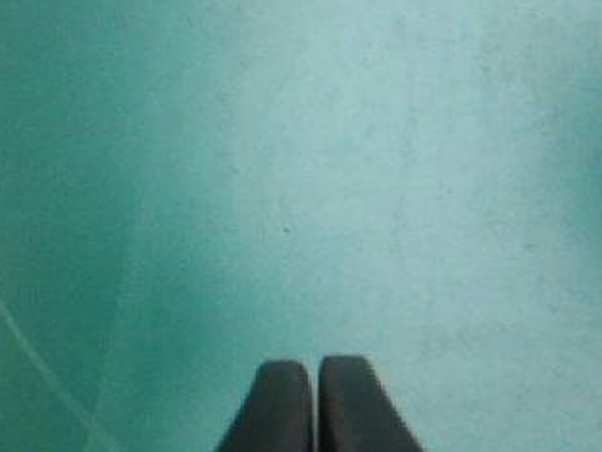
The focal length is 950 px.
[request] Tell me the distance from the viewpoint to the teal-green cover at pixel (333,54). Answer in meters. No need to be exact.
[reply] about 0.24 m
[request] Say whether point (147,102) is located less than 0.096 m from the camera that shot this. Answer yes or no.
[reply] no
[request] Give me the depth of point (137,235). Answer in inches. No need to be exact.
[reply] about 9 in
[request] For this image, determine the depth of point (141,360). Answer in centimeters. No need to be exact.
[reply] about 24 cm
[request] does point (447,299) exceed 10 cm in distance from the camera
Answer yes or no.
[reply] yes
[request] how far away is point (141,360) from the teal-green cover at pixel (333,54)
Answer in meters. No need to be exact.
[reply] about 0.09 m
